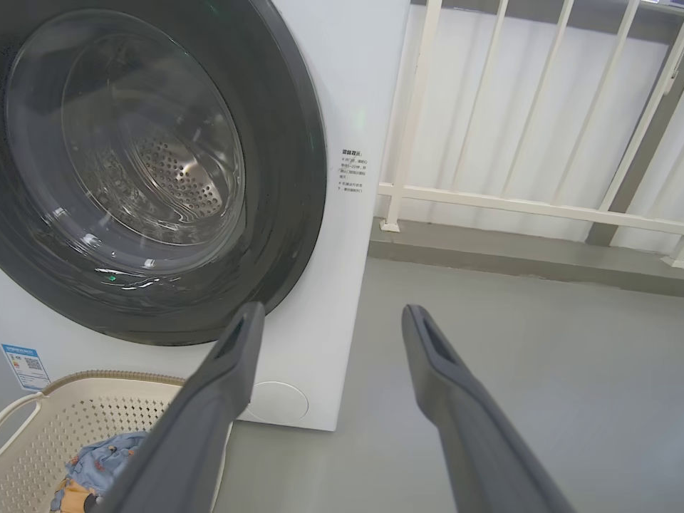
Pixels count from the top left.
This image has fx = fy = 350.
the spot at pixel [346, 357] vs the spot at pixel [612, 132] nearer	the spot at pixel [346, 357]
deeper of the spot at pixel [360, 109] and the spot at pixel [351, 363]	the spot at pixel [351, 363]
the spot at pixel [568, 105] distance from lens	1102 millimetres
